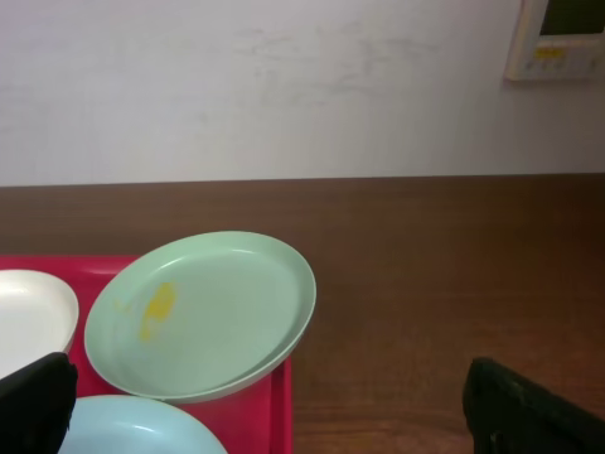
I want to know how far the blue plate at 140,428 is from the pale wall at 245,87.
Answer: Around 449 mm.
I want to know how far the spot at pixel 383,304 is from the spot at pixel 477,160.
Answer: Around 377 mm.
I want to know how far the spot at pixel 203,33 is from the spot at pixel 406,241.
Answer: Around 369 mm.
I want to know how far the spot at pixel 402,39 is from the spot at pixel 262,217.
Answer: Around 302 mm.
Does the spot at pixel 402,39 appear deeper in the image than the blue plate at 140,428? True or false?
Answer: True.
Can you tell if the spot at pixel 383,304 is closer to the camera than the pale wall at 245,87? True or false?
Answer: True.
